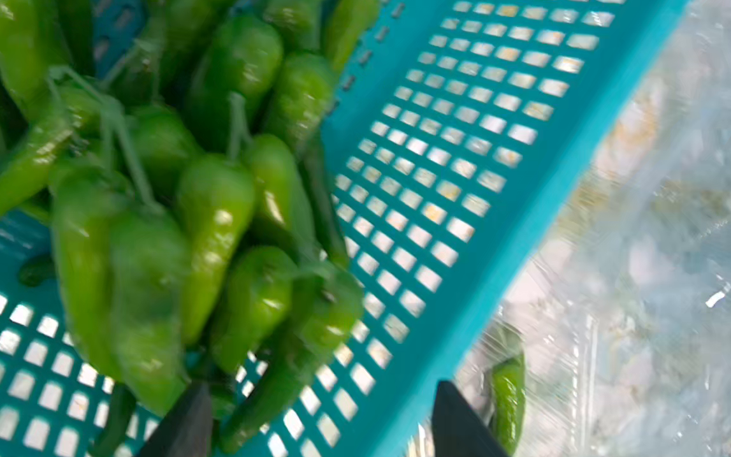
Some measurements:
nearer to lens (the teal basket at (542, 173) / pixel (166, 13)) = Pixel (166, 13).
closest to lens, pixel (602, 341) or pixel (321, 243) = Pixel (321, 243).
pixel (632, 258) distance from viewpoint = 40 centimetres.
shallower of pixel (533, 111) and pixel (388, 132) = Pixel (533, 111).
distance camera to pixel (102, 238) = 11 centimetres.
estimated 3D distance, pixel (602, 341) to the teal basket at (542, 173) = 31 centimetres.
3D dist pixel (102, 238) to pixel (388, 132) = 14 centimetres.
